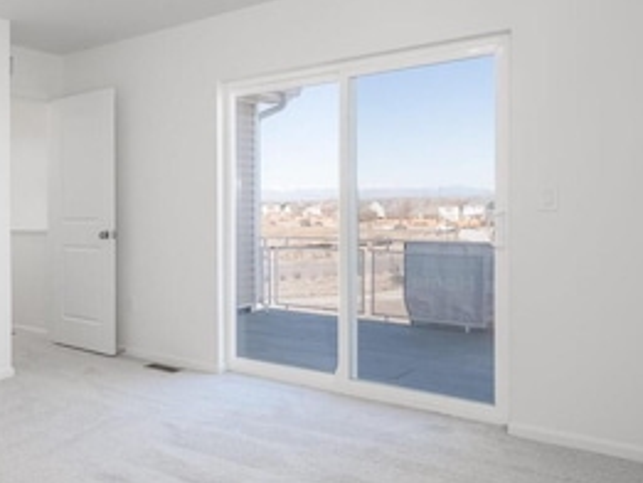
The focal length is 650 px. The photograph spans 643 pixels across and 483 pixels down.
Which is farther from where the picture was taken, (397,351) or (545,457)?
(397,351)

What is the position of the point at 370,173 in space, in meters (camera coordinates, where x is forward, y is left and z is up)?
(4.18, -0.25, 0.44)

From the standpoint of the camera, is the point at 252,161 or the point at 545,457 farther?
the point at 252,161

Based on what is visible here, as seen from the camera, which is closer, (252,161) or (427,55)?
(427,55)

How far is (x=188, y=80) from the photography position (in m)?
4.63

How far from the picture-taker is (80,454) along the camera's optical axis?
119 inches

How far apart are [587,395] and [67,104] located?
407cm

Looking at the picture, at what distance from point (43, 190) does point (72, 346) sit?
1968 mm

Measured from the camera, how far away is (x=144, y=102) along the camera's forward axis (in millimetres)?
4844

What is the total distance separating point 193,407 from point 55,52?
10.9 feet

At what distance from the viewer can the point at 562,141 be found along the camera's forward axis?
3.56m

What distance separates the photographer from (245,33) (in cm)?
439

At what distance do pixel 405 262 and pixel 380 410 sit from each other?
87 cm

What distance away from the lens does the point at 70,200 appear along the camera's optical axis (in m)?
5.12

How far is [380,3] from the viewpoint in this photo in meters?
3.92

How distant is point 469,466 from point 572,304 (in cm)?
96

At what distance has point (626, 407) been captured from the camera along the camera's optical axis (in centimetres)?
353

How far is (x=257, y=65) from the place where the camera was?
14.3 ft

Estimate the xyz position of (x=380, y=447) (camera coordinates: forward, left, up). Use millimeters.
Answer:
(3446, -228, -985)

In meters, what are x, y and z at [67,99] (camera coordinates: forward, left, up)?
(5.02, 2.14, 1.19)

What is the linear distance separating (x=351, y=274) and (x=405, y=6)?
64.7 inches
